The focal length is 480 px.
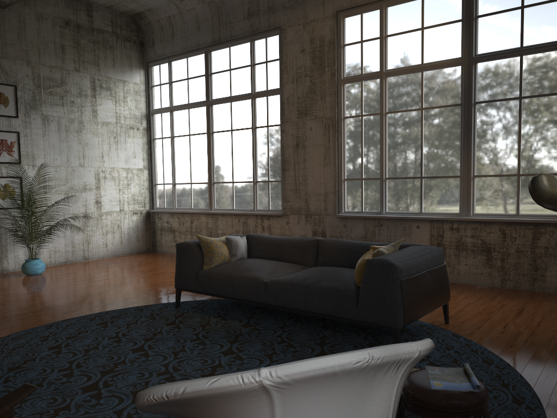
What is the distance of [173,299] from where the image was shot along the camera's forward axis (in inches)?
253

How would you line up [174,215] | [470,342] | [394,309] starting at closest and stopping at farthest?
[394,309] < [470,342] < [174,215]

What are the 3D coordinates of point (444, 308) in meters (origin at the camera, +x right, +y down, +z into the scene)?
(1.74, 0.88, 5.06)

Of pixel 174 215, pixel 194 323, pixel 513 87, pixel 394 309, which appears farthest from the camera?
pixel 174 215

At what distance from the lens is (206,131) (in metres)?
10.0

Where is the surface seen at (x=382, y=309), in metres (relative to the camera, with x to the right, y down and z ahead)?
(0.89, 0.73, 4.13)

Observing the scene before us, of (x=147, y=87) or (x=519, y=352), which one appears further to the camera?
(x=147, y=87)

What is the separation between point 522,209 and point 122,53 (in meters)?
8.55

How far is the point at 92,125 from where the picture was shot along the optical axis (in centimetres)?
1000

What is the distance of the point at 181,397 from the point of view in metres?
1.31

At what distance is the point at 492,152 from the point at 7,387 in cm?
635

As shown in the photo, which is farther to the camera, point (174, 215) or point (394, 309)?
point (174, 215)

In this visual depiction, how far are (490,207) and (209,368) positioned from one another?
4.82 m

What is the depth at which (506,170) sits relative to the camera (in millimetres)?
6677

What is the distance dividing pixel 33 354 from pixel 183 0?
7864 millimetres

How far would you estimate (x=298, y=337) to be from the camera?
15.4 ft

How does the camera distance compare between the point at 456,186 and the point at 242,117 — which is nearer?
the point at 456,186

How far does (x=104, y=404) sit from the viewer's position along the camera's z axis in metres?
3.30

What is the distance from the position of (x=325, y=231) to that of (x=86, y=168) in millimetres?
5154

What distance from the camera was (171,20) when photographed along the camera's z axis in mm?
10294

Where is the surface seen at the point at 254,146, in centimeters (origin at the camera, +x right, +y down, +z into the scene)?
(-47, -151, 930)

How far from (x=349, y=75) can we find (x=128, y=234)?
19.6 ft

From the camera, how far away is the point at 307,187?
8.58m
